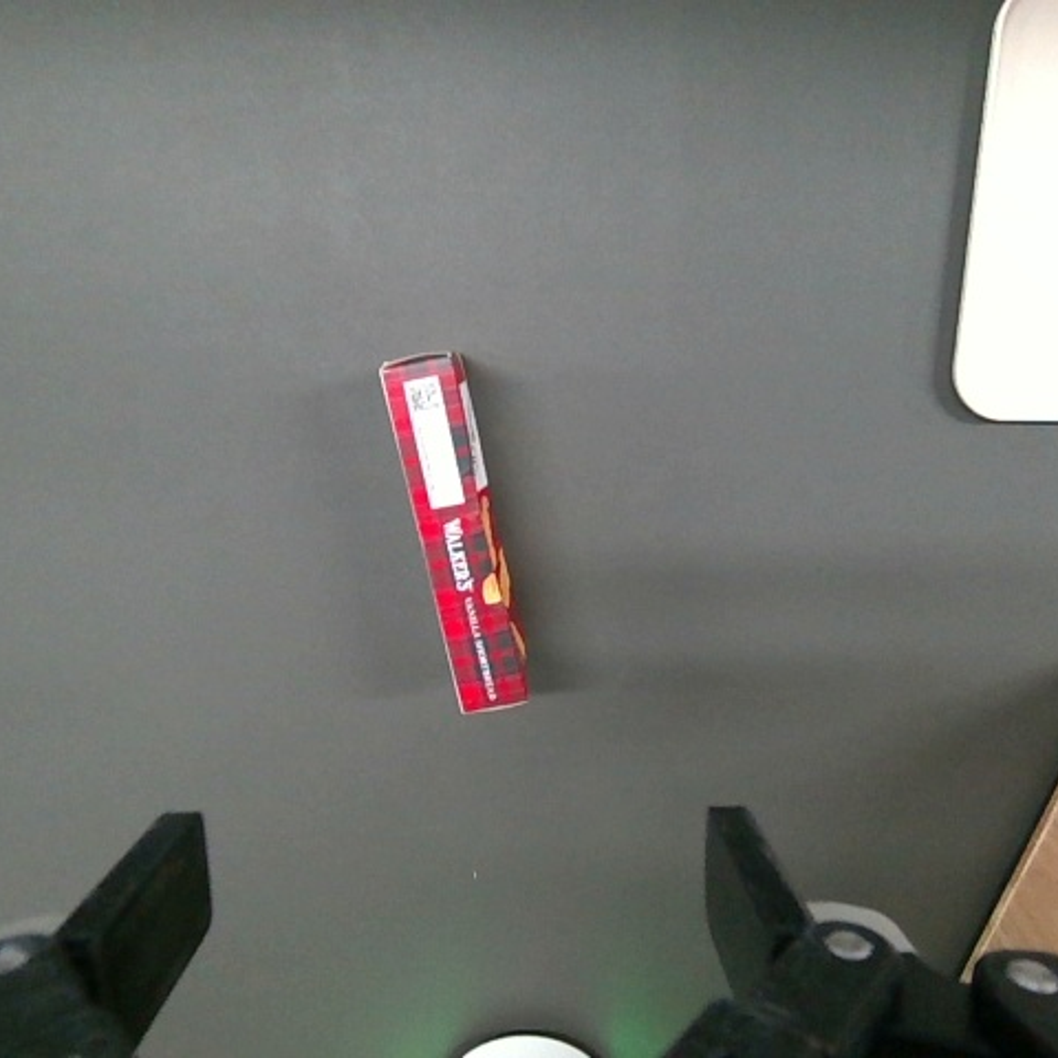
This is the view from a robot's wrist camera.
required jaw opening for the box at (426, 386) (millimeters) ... 41
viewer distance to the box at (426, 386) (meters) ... 0.477
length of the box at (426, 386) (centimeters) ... 21.4
